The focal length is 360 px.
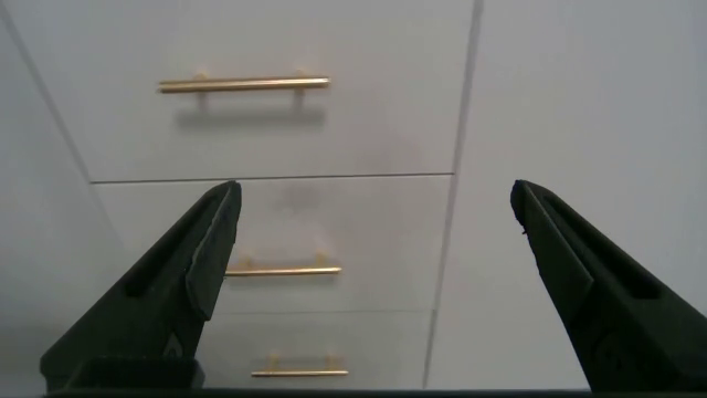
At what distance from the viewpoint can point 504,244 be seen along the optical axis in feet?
1.472

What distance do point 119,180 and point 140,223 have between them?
6.2 cm

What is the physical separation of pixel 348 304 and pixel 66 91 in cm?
40.3

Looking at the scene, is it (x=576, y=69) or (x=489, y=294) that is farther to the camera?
(x=489, y=294)

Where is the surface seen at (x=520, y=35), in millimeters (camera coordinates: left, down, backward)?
(-141, -136, -301)

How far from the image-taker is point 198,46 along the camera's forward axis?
305 mm

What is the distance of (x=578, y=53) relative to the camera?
1.018ft

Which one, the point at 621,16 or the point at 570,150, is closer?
the point at 621,16

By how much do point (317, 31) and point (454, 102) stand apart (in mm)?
139

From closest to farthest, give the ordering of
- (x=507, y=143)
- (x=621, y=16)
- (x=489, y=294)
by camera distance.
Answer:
(x=621, y=16) → (x=507, y=143) → (x=489, y=294)

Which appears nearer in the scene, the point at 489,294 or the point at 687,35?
the point at 687,35

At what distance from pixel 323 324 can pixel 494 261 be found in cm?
26.3

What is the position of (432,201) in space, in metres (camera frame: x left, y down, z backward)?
(-0.089, 0.004, -0.406)

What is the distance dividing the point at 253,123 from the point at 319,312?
0.299m

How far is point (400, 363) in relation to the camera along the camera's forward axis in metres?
0.608

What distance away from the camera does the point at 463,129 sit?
1.162ft

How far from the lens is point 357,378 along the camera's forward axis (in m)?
0.640

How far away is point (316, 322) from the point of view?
0.537m

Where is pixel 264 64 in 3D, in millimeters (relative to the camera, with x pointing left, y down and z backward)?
(77, -117, -314)

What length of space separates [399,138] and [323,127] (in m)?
0.076

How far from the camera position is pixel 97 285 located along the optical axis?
49.5 centimetres

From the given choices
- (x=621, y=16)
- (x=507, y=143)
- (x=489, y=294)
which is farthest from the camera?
(x=489, y=294)

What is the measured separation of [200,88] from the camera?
0.292 metres
